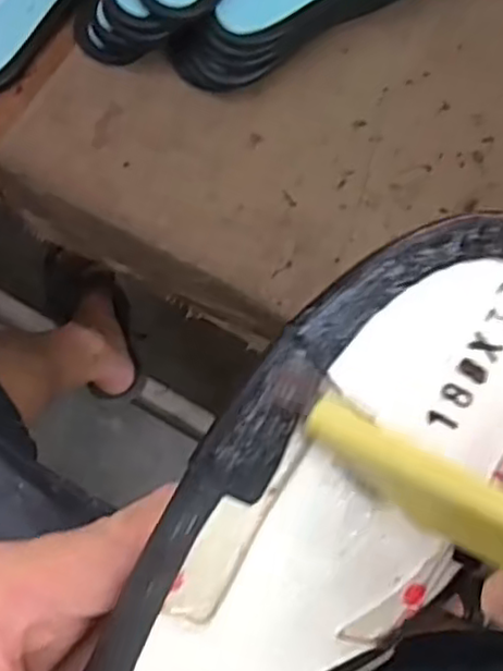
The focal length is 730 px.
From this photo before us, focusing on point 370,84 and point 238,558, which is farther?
point 370,84

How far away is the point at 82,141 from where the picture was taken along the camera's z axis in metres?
0.451

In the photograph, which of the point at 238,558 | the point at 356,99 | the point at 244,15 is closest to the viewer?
the point at 238,558

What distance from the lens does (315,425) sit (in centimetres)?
13.8

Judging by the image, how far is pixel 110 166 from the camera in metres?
0.448

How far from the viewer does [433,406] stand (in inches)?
6.42

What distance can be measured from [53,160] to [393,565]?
35.1 centimetres

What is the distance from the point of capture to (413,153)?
46.8 centimetres

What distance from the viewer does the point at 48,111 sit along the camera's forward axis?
45.7 cm

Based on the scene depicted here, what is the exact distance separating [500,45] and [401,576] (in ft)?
1.400

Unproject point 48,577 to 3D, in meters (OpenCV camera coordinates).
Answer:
(-0.046, 0.055, 0.167)

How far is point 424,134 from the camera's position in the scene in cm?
47.3

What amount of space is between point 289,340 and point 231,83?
35.0cm

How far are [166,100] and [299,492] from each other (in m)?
0.368

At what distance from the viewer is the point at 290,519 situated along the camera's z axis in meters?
0.157

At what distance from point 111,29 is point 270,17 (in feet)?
0.323

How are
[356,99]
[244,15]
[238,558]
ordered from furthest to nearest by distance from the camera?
1. [356,99]
2. [244,15]
3. [238,558]

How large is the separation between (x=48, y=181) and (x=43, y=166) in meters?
0.012

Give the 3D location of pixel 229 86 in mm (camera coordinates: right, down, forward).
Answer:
(-14, -158, 460)

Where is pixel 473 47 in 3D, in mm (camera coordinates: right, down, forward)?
(148, -193, 493)

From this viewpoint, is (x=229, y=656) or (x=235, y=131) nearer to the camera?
(x=229, y=656)

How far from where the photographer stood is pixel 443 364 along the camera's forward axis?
161mm

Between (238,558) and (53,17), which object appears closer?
(238,558)
